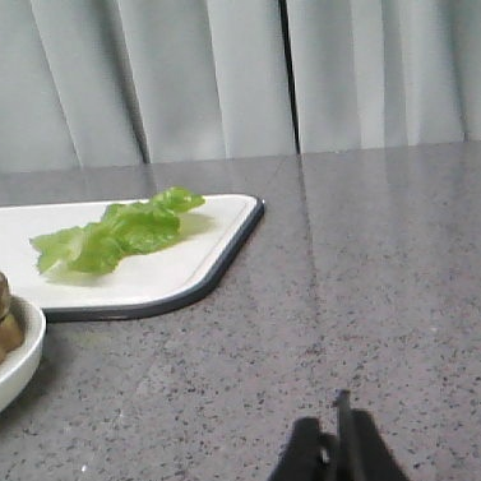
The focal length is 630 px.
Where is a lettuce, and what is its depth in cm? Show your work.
Pixel: (138, 229)
Edge pixels: (39, 269), (203, 198)
Apparent size = sqrt((203 - 39)^2 + (269 - 198)^2) = 179 px
Actual size: about 13.4 cm
Distance = focal length * actual size / apparent size = 630 * 13.4 / 179 = 47.2 cm
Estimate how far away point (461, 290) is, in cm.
37.7
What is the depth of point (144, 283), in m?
0.42
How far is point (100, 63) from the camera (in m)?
0.75
